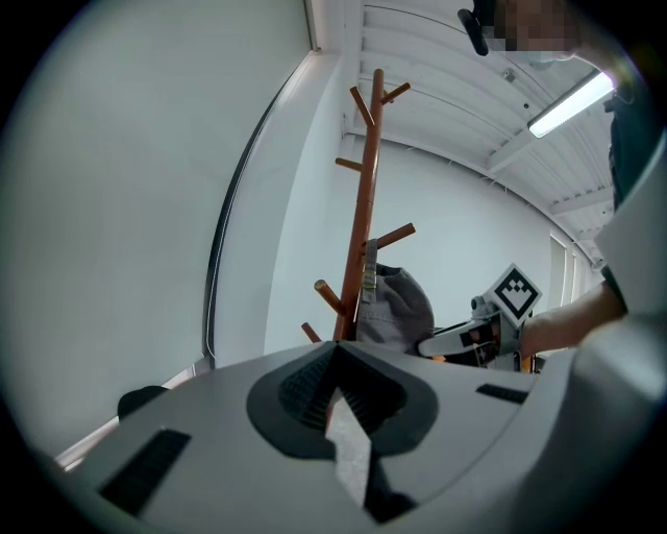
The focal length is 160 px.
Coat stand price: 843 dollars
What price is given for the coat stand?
The coat stand is priced at 843 dollars.
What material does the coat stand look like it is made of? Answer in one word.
Wood
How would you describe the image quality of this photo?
Wide-angle distortion with dark corners
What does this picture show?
A fisheye view of a white-walled room shows a wooden coat stand with a grey cap hanging on it, and a person on the right whose arm is near a device with a black-and-white square marker.
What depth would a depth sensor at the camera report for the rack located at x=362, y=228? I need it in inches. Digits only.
10.3
